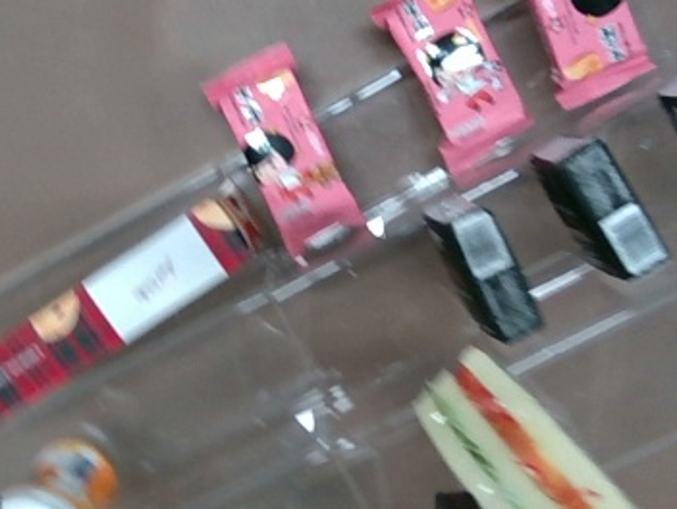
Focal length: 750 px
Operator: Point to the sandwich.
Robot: (573, 486)
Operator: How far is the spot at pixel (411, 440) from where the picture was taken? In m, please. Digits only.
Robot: 0.553
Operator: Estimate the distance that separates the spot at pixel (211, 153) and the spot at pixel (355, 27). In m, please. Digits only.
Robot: 0.131
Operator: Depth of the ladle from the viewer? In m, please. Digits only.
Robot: not found
